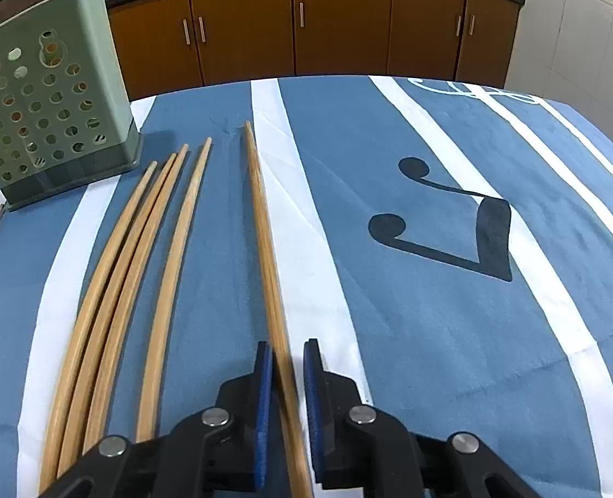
The camera sees the single chopstick at (272, 286) at a depth of 14.8 cm.
The camera is separated from the point at (9, 305) by 13.8 cm.
Between the point at (477, 185) and the single chopstick at (272, 286), the distance is 15.9 cm.
Relative to the camera, the point at (188, 206) sits at a depth of 18.1 cm.
The estimated depth of the point at (567, 219) from the camera is 19.1 cm.
